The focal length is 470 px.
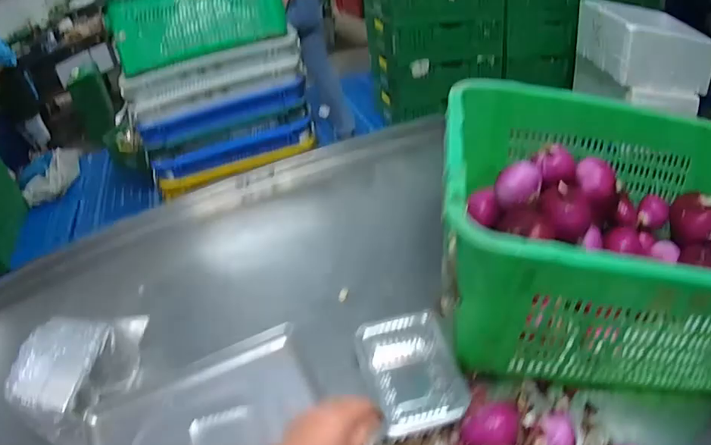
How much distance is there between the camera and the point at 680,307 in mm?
477

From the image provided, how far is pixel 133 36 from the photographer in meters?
1.28

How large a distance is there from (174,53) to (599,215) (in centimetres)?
125.4

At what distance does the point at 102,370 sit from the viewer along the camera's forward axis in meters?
0.64

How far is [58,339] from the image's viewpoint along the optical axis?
617 millimetres

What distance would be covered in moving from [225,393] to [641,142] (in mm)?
842

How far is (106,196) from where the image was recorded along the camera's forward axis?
2349 millimetres

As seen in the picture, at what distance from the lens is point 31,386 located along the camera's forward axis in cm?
54.7

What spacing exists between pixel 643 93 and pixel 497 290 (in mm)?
1936

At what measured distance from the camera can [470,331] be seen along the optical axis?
612mm

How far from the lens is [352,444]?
376 millimetres

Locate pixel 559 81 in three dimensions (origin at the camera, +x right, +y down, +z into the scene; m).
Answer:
(1.132, -0.834, 2.357)

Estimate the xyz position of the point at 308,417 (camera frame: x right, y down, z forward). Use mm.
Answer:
(-40, 170, 383)

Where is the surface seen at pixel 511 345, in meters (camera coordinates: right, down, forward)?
(0.213, 0.157, 0.587)

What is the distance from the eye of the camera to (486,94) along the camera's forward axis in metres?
0.74

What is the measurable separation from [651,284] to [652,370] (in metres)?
0.19
